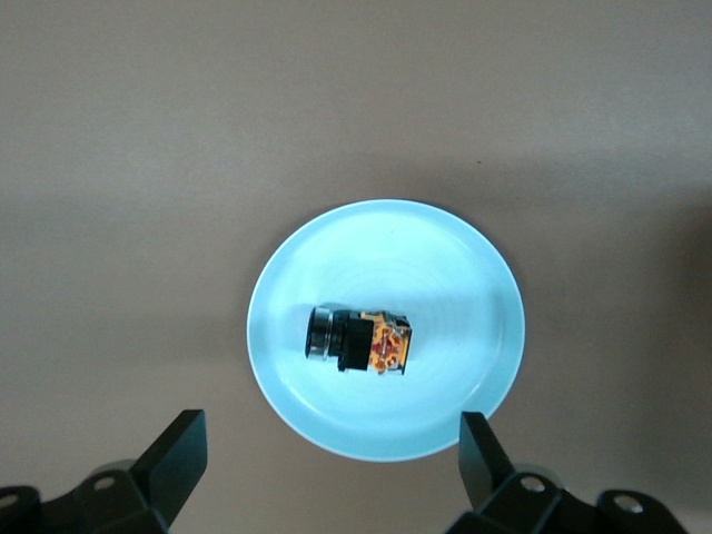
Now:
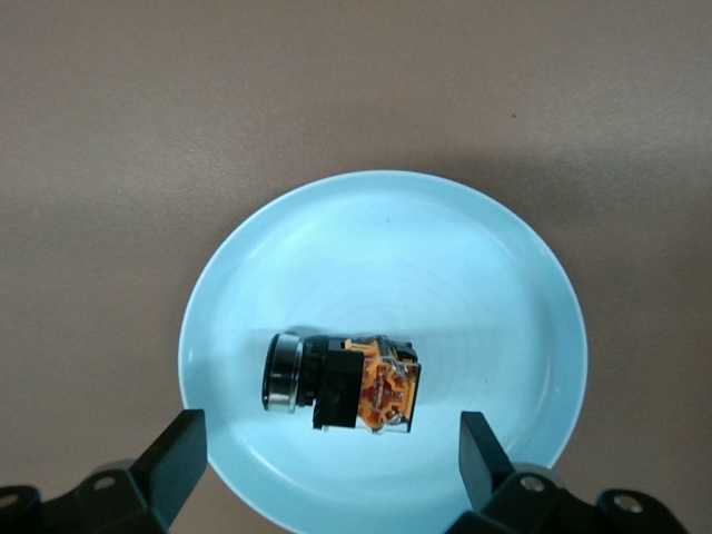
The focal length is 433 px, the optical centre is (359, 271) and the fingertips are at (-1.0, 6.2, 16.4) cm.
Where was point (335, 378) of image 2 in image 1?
[354, 337]
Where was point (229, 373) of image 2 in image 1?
[279, 334]
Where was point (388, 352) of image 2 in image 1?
[390, 320]
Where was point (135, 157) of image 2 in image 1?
[217, 183]
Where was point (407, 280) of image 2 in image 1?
[404, 273]
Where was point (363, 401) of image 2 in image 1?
[372, 352]
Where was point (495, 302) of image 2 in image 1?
[465, 289]
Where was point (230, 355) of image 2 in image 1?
[280, 322]
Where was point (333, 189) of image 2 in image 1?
[354, 211]
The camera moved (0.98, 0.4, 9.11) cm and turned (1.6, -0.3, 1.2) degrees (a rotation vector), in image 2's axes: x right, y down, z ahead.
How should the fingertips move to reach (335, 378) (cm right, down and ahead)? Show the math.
Match in image 1: (354, 337)
Lens distortion: small
Without the rotation = (354, 337) rotated by (-1.6, 0.3, -1.2) degrees = (358, 349)
Parallax in y = 349 - 378 = -29 px
Pixels from centre = 349 - 271 = 78 px
Depth = (focal length * move down - pixels from centre * move ahead) / parallax = (433 * 0.4 - 78 * 9.11) / (-29) = (173.2 - 710.58) / (-29) = -537.38 / (-29) = 18.5 cm
Right of the camera = (x - centre x) * depth / focal length = (335 - 359) * 18.5 / 433 = -1.0 cm
Down from the camera = (y - centre y) * depth / focal length = (378 - 271) * 18.5 / 433 = 4.6 cm
From the fingertips = (right, down, depth) - fingertips = (-1.0, 4.6, 18.5) - (-1.0, 6.2, 16.4) = (0.0, -1.6, 2.1) cm
Between the fingers? no
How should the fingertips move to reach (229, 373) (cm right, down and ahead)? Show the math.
Match in image 1: (279, 334)
Lens distortion: small
Without the rotation = (279, 334) rotated by (-1.6, 0.3, -1.2) degrees = (282, 348)
Parallax in x = 282 - 229 = 53 px
Pixels from centre = 282 - 359 = -77 px
Depth = (focal length * move right - pixels from centre * move ahead) / parallax = (433 * 0.98 - (-77) * 9.11) / 53 = (424.34 - (-701.47)) / 53 = 1125.81 / 53 = 21.2 cm
Right of the camera = (x - centre x) * depth / focal length = (229 - 359) * 21.2 / 433 = -6.4 cm
Down from the camera = (y - centre y) * depth / focal length = (373 - 271) * 21.2 / 433 = 5.0 cm
From the fingertips = (right, down, depth) - fingertips = (-6.4, 5.0, 21.2) - (-1.0, 6.2, 16.4) = (-5.4, -1.2, 4.8) cm
Between the fingers? no
